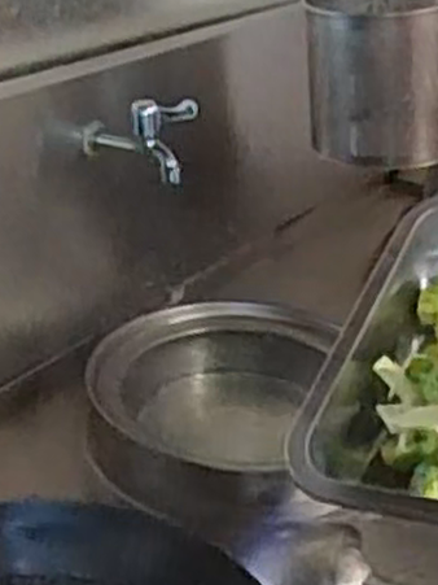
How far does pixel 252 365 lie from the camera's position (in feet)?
3.623

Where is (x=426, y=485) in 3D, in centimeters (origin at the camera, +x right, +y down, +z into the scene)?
(10.5, 9.7, 50.8)

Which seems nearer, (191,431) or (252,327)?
(191,431)

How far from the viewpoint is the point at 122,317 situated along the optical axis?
1149 millimetres

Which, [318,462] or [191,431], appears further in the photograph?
[191,431]

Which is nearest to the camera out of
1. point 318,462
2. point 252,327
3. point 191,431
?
point 318,462

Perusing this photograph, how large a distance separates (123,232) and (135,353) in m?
0.256

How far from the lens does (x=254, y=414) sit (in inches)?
40.82

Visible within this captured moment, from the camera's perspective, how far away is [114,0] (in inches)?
44.13

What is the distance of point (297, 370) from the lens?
1.106 meters

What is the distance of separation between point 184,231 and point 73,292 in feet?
0.839

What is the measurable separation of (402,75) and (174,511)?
0.491 m

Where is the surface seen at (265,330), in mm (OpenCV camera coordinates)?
(53, 43, 1141)

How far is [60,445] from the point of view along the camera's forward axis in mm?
1054

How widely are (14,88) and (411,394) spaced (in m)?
0.592

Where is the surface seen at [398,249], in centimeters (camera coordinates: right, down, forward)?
(12.0, -2.9, 65.4)

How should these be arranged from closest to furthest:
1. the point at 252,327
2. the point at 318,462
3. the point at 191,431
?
1. the point at 318,462
2. the point at 191,431
3. the point at 252,327

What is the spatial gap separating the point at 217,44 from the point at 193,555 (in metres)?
0.731

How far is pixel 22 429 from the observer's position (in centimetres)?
103.9

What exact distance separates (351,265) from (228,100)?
1.329 feet

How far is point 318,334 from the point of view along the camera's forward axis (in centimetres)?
113.6

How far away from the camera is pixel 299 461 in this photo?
519mm

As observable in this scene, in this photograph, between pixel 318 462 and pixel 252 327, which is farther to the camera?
pixel 252 327
